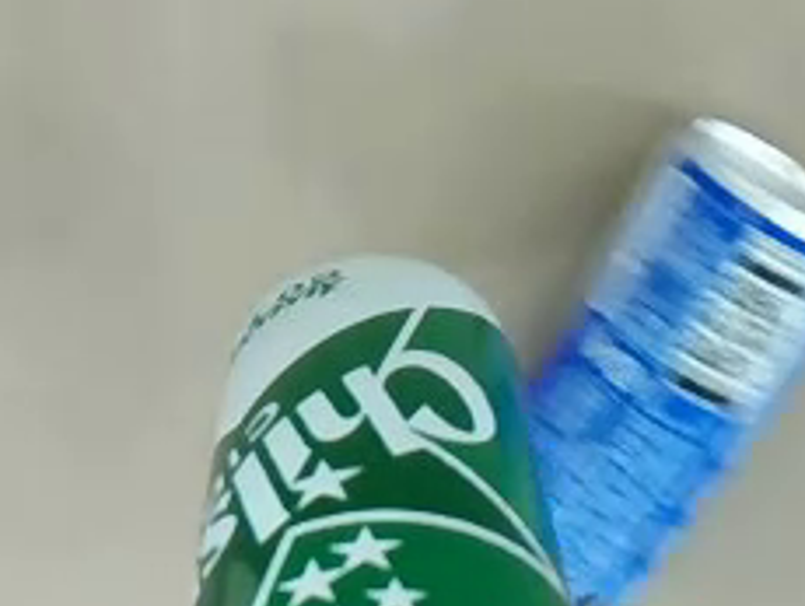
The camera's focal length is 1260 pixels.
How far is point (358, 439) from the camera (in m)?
0.166
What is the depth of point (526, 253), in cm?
31.6
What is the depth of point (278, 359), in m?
0.194
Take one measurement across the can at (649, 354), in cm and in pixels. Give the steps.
Real span ≈ 5.0 cm
Edge pixels: (581, 305), (756, 433)
Span in pixels = √((756 - 581)² + (433 - 305)²) = 217 px
